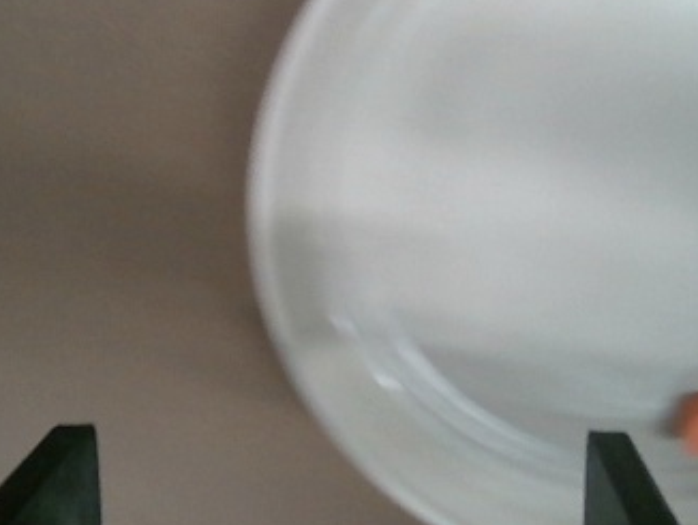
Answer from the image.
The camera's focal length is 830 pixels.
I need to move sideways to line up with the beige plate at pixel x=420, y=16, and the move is 15 millimetres right.
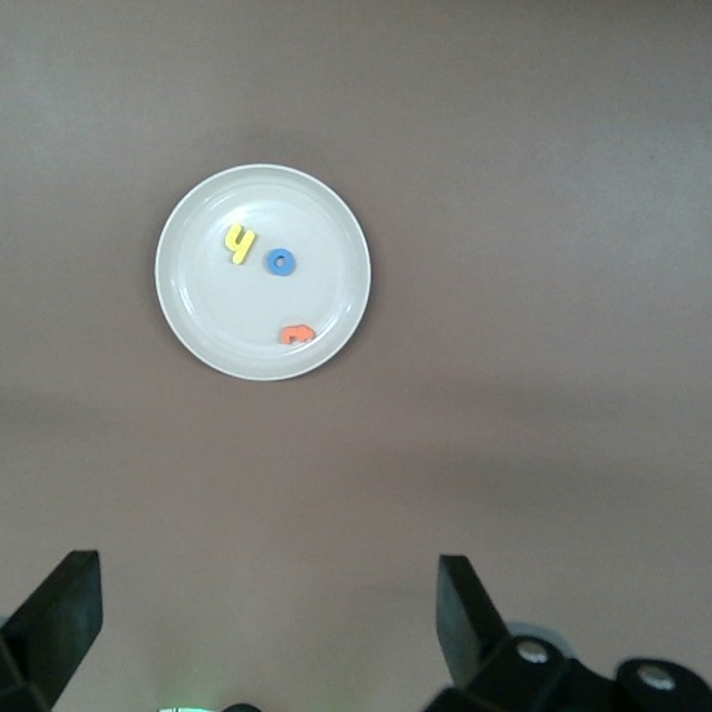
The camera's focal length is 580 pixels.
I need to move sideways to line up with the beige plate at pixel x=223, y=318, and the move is 72 millimetres left.
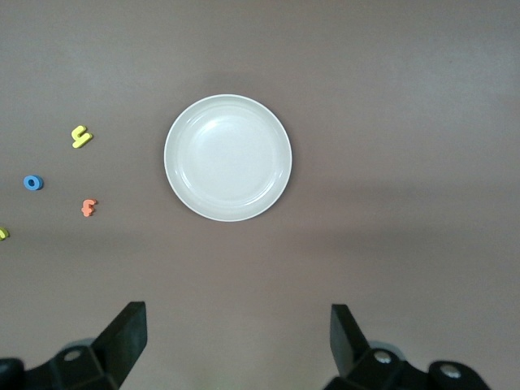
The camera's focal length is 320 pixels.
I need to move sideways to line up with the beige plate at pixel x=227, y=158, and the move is 42 millimetres left.
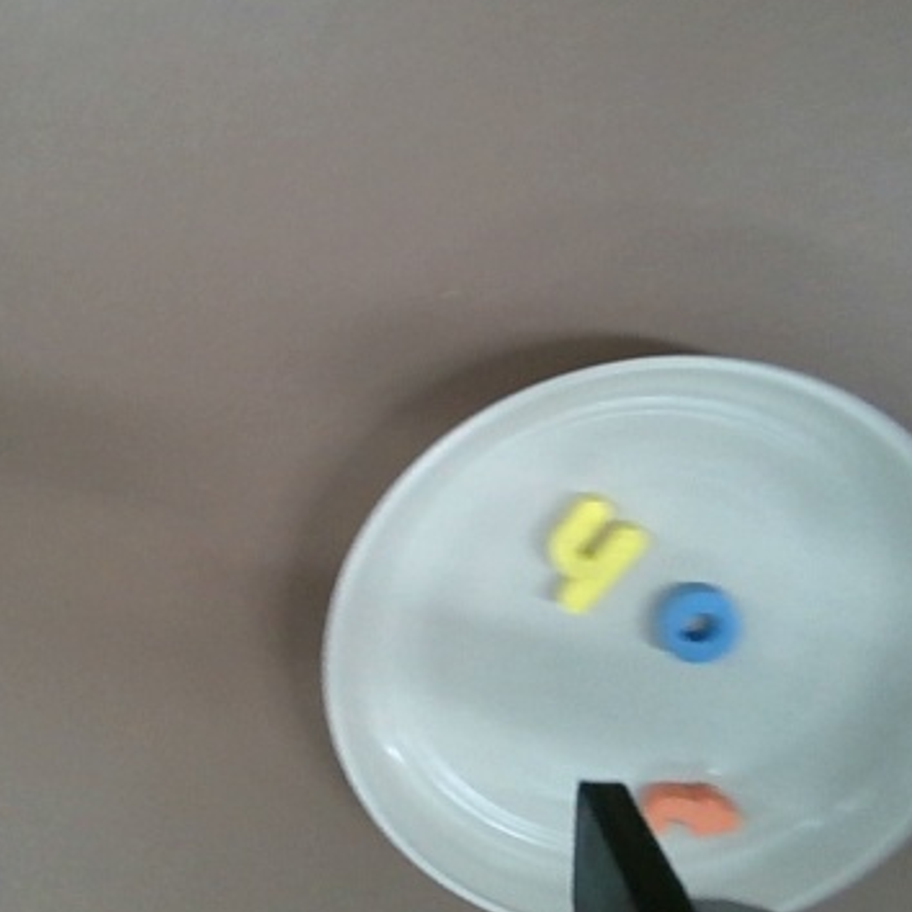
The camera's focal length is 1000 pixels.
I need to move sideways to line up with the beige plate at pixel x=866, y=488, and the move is 162 millimetres right.
